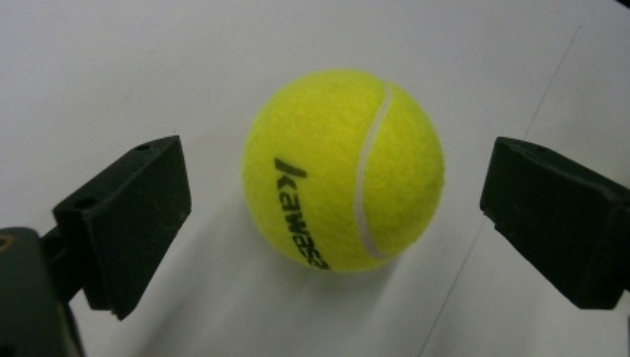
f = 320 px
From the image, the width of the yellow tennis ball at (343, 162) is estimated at 5.8 centimetres.
